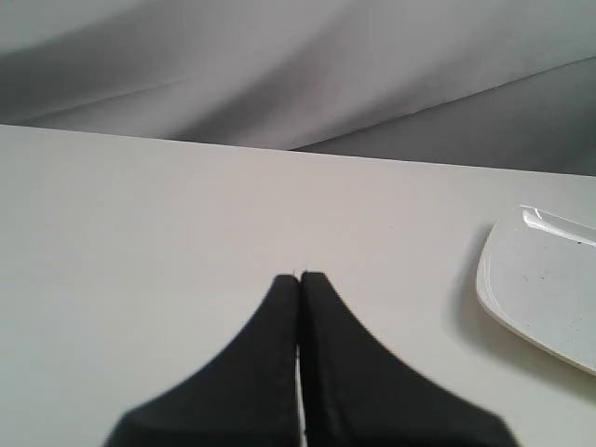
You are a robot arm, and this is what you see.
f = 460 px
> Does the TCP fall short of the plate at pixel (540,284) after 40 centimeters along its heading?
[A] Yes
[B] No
B
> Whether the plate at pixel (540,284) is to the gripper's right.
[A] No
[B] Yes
B
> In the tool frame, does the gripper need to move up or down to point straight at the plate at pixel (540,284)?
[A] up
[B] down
B
